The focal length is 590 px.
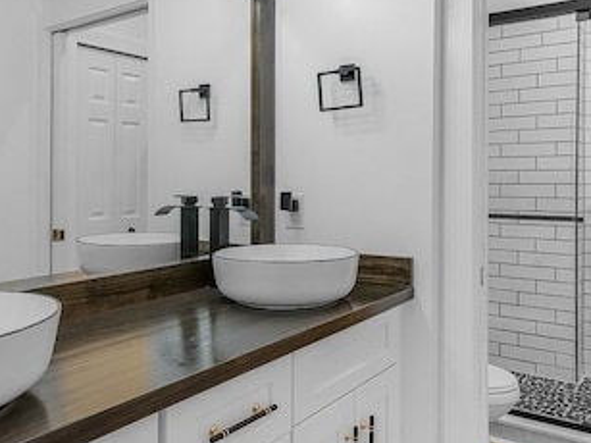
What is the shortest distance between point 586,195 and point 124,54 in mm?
2877

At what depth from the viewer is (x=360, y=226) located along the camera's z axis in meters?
2.00

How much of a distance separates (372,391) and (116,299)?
0.77 m

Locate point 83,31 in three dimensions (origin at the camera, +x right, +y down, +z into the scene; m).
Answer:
(-0.57, -0.51, 1.56)

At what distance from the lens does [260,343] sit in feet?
4.30

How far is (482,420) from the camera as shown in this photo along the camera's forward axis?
6.30ft

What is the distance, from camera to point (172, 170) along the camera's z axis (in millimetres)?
1863

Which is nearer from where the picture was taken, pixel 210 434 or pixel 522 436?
pixel 210 434

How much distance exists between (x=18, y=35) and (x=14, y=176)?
0.34 m

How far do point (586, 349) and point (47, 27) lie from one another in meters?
3.36

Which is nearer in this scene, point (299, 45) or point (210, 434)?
point (210, 434)

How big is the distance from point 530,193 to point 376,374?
220cm

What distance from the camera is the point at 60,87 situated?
1.50 metres

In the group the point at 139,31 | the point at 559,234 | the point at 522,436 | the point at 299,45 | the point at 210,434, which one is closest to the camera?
the point at 210,434

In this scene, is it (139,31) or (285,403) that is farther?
(139,31)

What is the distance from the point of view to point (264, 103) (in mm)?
2109

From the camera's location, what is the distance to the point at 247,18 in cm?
206

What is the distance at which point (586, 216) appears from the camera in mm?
3501

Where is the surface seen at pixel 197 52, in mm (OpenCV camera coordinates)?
(-326, -561, 1927)

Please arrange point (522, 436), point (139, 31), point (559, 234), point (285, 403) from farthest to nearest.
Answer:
1. point (559, 234)
2. point (522, 436)
3. point (139, 31)
4. point (285, 403)

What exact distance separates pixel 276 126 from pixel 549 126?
2023 millimetres

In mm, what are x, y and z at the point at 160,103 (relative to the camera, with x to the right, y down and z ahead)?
(-414, -366, 1795)

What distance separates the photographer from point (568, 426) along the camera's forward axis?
2.83 metres
